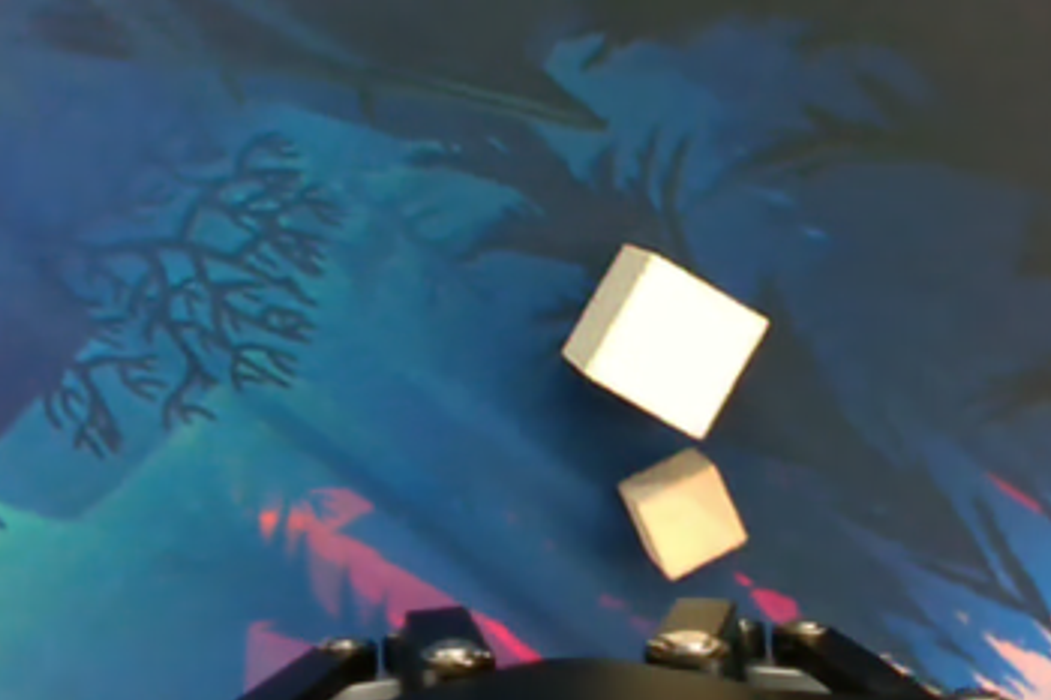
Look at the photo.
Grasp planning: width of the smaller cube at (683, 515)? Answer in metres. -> 0.023 metres
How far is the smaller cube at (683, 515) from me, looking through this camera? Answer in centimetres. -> 30.6 centimetres
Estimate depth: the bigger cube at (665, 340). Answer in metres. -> 0.291 metres
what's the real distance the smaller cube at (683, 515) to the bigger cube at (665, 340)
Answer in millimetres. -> 43 millimetres
